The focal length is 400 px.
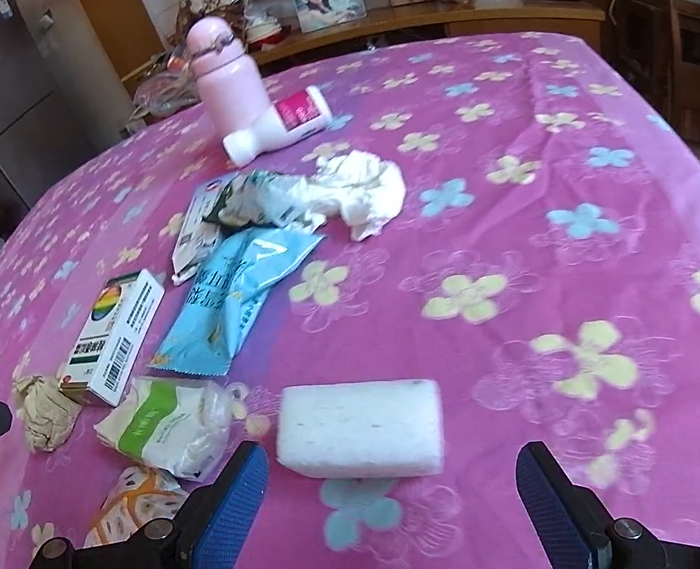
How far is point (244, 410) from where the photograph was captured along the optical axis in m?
0.192

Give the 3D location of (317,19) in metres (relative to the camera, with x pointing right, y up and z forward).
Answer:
(-0.148, 1.029, 1.282)

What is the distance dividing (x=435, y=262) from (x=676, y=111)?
50.41 inches

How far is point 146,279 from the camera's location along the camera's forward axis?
274 millimetres

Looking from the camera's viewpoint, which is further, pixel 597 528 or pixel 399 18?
pixel 399 18

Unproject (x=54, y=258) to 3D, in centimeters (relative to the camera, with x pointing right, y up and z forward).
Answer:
(-45.6, 6.0, 48.8)

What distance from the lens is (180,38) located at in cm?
130.9

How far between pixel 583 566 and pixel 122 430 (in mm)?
209

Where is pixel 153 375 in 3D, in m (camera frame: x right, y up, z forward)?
(-0.130, -0.055, 0.233)

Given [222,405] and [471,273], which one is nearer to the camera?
[222,405]

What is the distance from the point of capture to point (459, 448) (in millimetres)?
146

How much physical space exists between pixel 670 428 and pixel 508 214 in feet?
0.518

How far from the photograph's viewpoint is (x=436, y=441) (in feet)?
0.393

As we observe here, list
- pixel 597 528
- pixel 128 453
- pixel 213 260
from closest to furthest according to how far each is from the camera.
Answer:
pixel 597 528 → pixel 128 453 → pixel 213 260

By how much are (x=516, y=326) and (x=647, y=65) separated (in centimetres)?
147.5

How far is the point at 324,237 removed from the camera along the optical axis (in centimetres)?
24.7

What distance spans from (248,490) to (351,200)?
0.654 ft

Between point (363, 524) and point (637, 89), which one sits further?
point (637, 89)

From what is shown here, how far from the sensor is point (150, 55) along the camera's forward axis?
5.045 ft

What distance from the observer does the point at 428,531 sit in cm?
12.7

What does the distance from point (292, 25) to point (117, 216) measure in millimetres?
1303

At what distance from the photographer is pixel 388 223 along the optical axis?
25.9cm

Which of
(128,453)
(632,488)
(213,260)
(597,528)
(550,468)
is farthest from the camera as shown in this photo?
(213,260)
